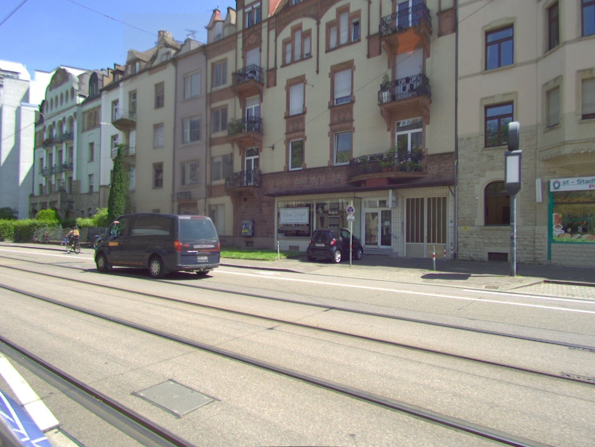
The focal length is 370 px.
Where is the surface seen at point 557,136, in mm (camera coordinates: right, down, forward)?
(10299, -3345, 14476)

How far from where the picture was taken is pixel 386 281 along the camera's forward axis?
1110 centimetres

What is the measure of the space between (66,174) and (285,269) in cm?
4154

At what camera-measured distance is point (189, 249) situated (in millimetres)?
10218

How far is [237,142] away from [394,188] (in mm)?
12492

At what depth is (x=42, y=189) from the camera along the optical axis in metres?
48.5

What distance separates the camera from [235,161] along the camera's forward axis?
2706cm

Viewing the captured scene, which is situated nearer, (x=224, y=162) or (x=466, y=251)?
(x=466, y=251)

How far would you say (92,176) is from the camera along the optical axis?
4148 cm

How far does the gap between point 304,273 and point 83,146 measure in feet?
132

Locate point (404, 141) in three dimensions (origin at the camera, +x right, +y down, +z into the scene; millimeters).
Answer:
(5932, -4414, 20492)

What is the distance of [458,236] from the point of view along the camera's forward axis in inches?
686

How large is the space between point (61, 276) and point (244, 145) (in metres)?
18.5

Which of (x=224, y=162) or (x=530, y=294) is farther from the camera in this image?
(x=224, y=162)

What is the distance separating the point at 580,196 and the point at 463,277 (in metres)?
10.3

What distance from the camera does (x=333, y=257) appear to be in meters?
17.3

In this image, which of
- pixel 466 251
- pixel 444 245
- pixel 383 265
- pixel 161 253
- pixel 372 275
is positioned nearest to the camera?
pixel 161 253

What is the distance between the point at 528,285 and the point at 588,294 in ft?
4.75

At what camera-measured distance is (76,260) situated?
565 inches

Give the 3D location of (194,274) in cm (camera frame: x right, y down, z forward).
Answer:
(-298, 143, 1084)

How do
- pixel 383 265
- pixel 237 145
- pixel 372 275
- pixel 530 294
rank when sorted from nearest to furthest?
pixel 530 294 < pixel 372 275 < pixel 383 265 < pixel 237 145

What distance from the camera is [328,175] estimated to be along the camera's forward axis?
2199cm
